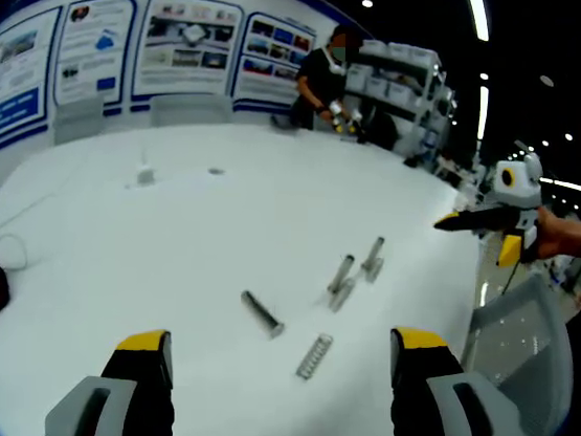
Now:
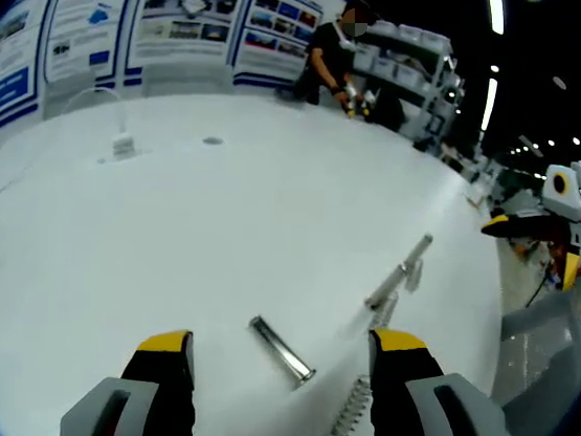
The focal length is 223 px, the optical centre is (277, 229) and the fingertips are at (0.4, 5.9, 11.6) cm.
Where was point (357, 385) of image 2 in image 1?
[318, 342]
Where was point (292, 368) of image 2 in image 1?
[269, 321]
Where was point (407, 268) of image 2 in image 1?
[369, 264]
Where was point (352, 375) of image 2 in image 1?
[314, 334]
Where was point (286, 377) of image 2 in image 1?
[264, 330]
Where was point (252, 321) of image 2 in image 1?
[242, 293]
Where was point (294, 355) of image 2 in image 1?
[272, 315]
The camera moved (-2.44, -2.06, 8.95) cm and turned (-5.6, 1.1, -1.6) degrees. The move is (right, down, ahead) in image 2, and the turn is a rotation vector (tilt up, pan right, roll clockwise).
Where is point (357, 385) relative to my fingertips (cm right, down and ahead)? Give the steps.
In image 1: (318, 342)
Lens distortion: too large to triangulate
Depth by eye ≈ 12.9 cm
Right of the camera ≈ 6.0 cm
Down from the camera ≈ 11.7 cm
Offset = (right, down, depth) − fingertips = (6.0, 11.7, 12.9) − (0.4, 5.9, 11.6) = (5.6, 5.8, 1.3) cm
If I closed now, would that point be between the fingertips? no
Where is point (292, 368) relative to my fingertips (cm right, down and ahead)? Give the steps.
In image 1: (269, 321)
Lens distortion: too large to triangulate
Depth by eye ≈ 12.9 cm
Right of the camera ≈ 1.0 cm
Down from the camera ≈ 9.4 cm
Offset = (right, down, depth) − fingertips = (1.0, 9.4, 12.9) − (0.4, 5.9, 11.6) = (0.6, 3.5, 1.3) cm
If I closed now, would that point be between the fingertips? no
